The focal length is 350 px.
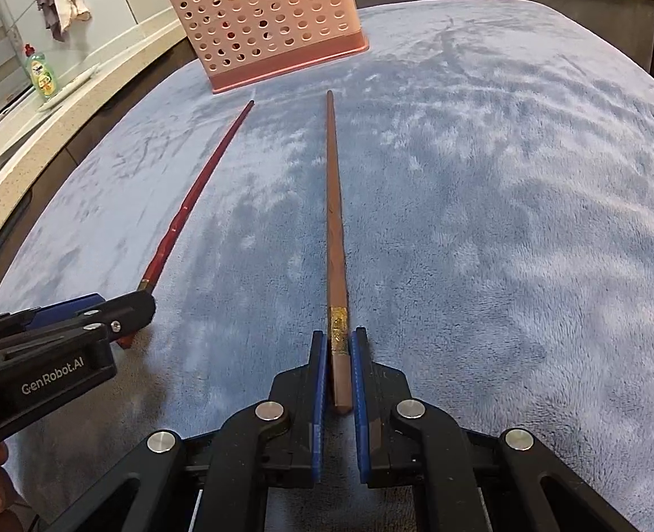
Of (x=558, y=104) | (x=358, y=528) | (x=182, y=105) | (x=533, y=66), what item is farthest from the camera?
(x=182, y=105)

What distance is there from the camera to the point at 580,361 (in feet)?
0.303

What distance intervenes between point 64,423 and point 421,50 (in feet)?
1.304

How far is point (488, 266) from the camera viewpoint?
0.126 m

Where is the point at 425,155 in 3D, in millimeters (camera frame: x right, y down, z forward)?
(53, -59, 177)

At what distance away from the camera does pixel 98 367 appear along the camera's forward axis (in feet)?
0.314

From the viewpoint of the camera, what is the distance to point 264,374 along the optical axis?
0.128 meters

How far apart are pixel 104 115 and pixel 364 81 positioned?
1.633 feet

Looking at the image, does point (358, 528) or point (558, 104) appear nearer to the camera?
point (358, 528)

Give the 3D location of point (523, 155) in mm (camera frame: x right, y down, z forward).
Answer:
(102, -58, 156)

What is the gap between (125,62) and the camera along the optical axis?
50.6 centimetres

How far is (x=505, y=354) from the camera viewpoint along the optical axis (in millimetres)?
104

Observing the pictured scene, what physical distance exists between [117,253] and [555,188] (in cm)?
26.6

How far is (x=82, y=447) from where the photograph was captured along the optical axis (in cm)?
12.6

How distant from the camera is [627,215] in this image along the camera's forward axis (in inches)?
4.54

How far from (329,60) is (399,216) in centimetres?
24.6

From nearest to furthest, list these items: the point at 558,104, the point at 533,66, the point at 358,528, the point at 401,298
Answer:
the point at 358,528
the point at 401,298
the point at 558,104
the point at 533,66

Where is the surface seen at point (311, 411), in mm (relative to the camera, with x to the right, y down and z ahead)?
(-4, 36, 82)

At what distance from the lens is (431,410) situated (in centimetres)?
7.6

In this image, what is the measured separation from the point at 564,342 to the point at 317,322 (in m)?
0.093

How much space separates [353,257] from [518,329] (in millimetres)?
74

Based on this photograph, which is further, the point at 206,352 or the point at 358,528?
the point at 206,352

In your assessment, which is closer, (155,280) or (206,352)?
(206,352)
